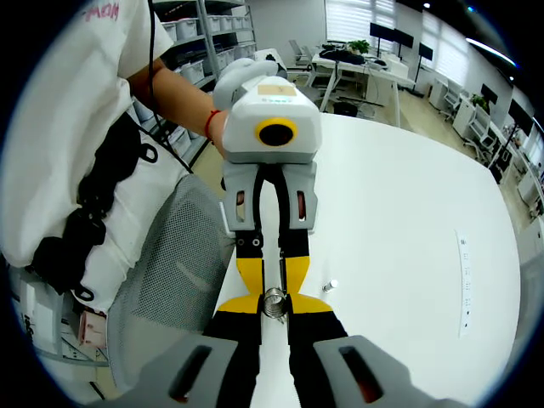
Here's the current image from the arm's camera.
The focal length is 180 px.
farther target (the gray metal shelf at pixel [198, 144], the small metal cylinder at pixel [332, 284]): The gray metal shelf
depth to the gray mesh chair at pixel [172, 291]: 27 cm
